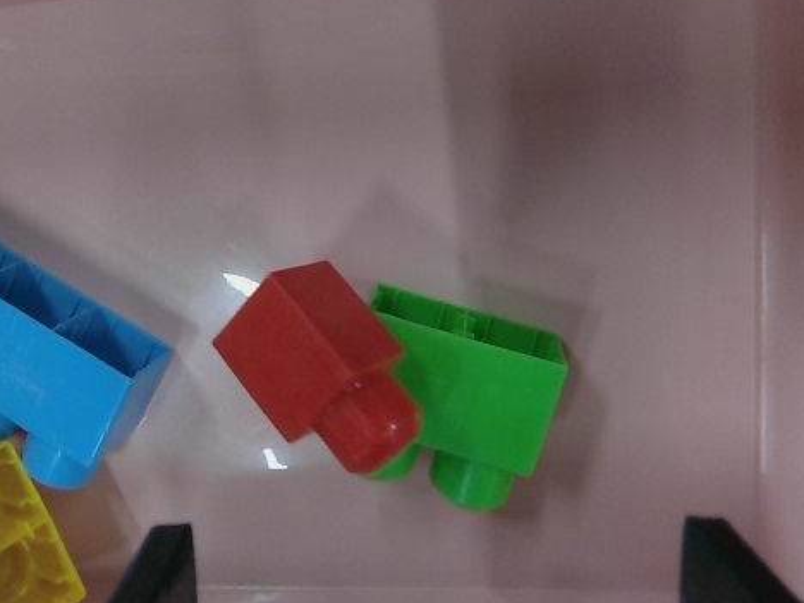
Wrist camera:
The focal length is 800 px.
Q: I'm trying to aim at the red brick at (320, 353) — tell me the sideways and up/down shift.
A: Left by 26mm; up by 27mm
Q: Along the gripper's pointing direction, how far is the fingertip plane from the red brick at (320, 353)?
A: 45mm
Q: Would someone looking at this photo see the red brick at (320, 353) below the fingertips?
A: No
